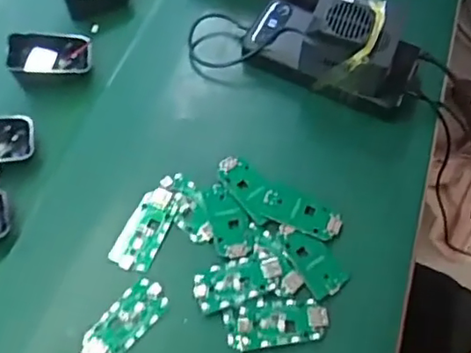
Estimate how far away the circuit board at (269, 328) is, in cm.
41.3
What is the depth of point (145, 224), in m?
0.446
